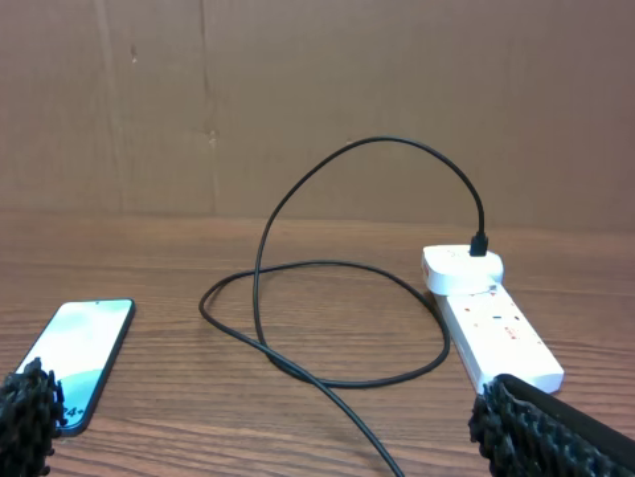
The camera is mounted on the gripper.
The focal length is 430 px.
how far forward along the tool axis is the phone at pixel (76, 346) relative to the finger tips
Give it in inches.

8.9 in

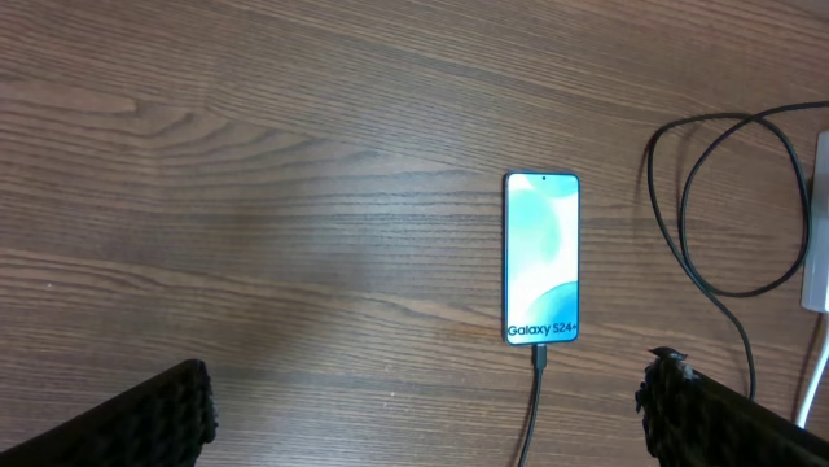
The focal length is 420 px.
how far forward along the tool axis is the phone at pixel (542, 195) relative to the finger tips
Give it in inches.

11.6 in

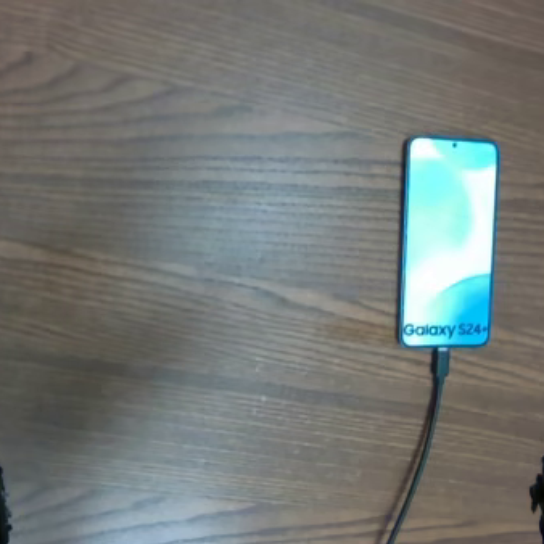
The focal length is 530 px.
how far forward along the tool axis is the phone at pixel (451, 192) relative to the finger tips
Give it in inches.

12.4 in

